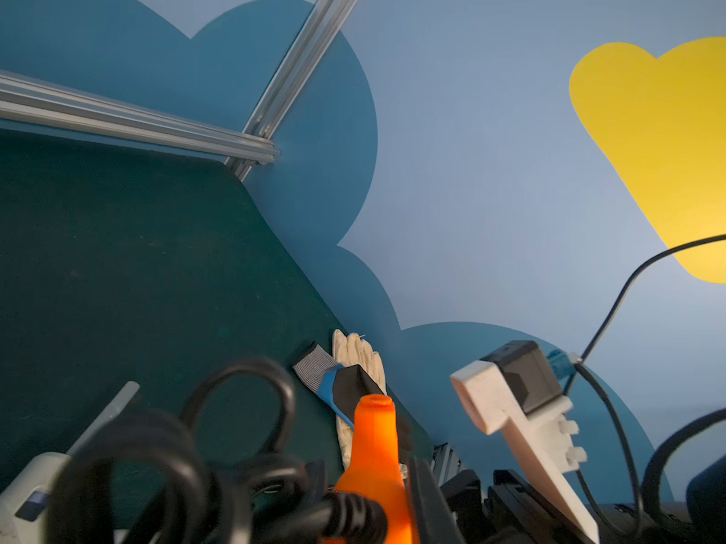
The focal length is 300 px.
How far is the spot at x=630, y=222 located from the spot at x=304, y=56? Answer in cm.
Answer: About 56.3 cm apart.
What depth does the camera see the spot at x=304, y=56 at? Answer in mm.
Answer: About 536 mm.
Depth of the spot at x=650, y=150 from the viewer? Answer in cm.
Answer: Roughly 40.6 cm from the viewpoint.
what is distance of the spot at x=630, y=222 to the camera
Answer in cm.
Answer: Looks like 42.8 cm.
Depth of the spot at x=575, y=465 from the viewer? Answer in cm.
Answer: Estimated at 13.9 cm.
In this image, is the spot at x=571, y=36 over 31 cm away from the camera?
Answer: yes
